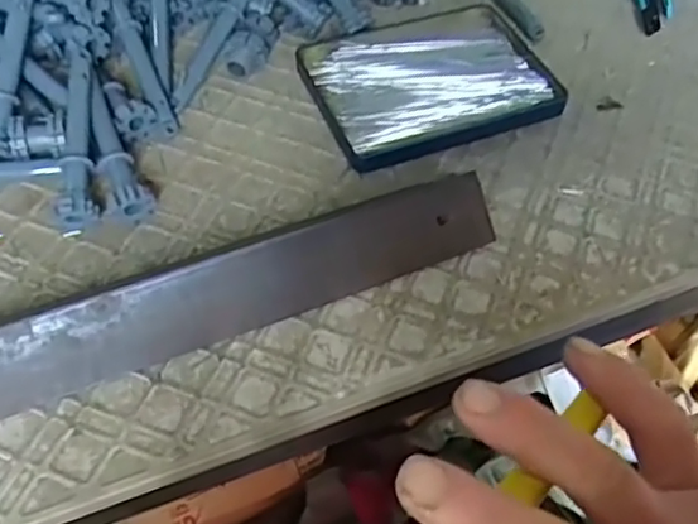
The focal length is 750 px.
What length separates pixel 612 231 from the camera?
1.224ft

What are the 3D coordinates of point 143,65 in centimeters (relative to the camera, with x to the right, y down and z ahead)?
(-10.8, -10.4, 40.1)

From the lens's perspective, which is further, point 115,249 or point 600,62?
point 600,62

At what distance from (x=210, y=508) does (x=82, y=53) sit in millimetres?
677

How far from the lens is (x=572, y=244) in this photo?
0.37 m

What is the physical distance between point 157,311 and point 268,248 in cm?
5.4

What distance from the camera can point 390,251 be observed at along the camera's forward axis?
0.35m

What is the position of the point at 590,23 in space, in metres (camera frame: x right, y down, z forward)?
(0.150, -0.148, 0.467)

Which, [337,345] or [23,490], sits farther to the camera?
[337,345]

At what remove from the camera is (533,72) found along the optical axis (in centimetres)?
42.7

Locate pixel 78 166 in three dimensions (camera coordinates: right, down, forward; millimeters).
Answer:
(-127, -45, 359)

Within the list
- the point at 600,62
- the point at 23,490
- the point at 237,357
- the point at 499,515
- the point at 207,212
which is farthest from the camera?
the point at 600,62

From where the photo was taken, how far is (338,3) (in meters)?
0.44

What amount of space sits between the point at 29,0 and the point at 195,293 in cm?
18.4

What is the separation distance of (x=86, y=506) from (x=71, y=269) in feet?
0.37

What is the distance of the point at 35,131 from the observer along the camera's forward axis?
0.37 m

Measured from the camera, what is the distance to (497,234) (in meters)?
0.37

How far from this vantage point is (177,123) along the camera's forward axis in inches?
15.91

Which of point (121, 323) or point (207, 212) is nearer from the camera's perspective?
point (121, 323)

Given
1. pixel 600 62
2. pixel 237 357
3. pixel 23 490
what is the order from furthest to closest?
1. pixel 600 62
2. pixel 237 357
3. pixel 23 490

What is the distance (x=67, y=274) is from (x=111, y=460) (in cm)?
9.4

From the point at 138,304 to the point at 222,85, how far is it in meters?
0.16

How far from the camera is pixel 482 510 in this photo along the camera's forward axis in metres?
0.20
